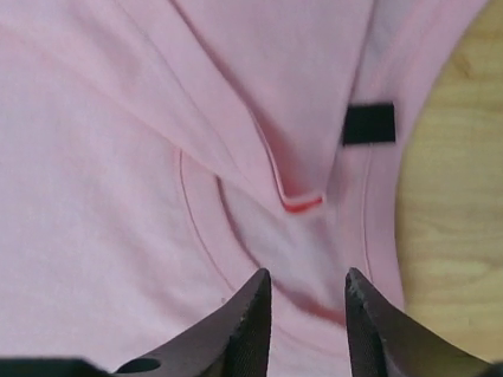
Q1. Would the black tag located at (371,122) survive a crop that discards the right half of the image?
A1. no

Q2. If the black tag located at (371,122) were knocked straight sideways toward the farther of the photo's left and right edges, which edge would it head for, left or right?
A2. left

